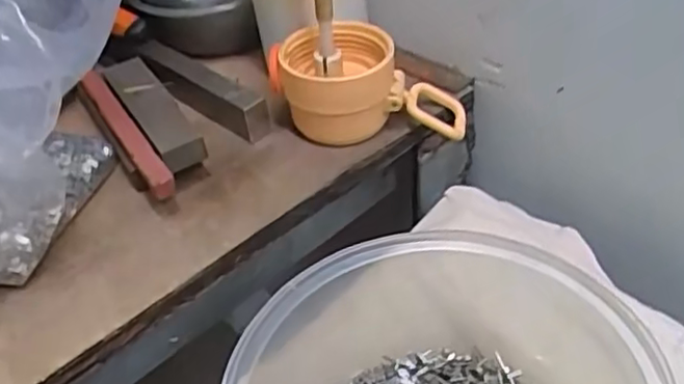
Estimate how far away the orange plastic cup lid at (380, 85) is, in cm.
38.8
